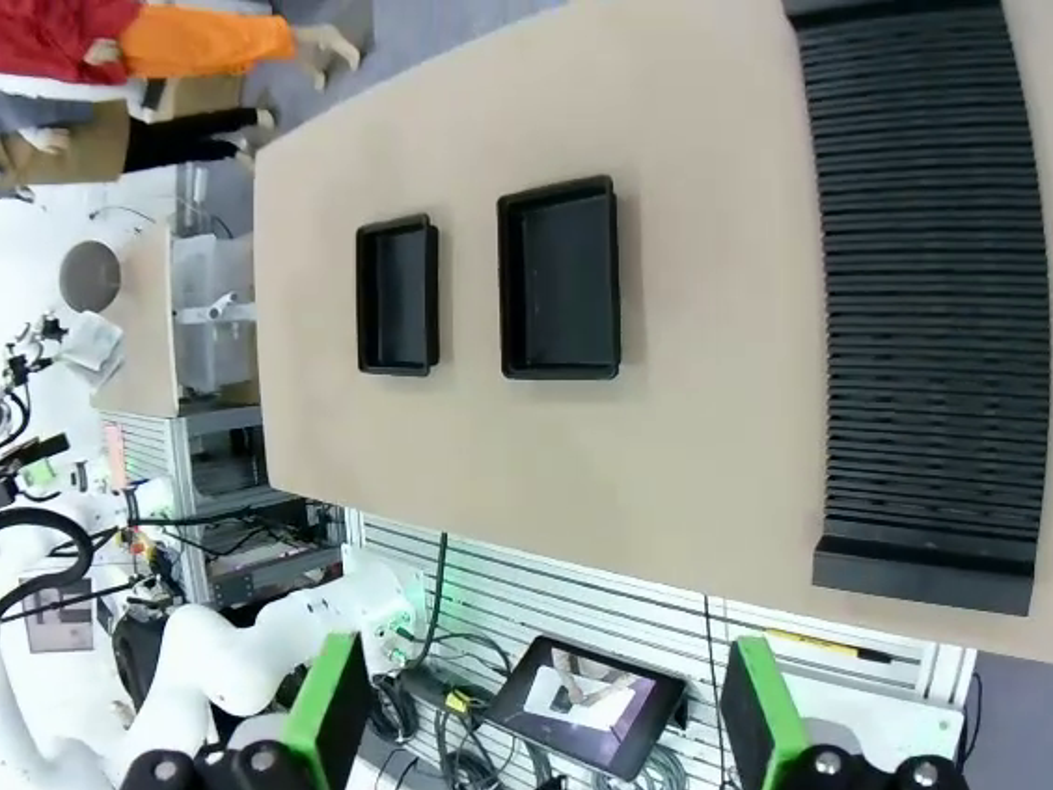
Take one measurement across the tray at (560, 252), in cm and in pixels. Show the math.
Real size ≈ 19.1 cm
Edges: (556, 184), (562, 378)
Size in pixels = √((562 - 556)² + (378 - 184)²) = 194 px
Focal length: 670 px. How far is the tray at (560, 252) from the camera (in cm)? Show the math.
Depth = focal length × real size / size in pixels = 670 × 19.1 / 194 = 66.0 cm
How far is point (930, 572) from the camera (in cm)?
42.8
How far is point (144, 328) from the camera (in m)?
1.842
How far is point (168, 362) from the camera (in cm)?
173.7
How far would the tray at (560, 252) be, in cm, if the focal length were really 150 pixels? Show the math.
Depth = focal length × real size / size in pixels = 150 × 19.1 / 194 = 14.8 cm
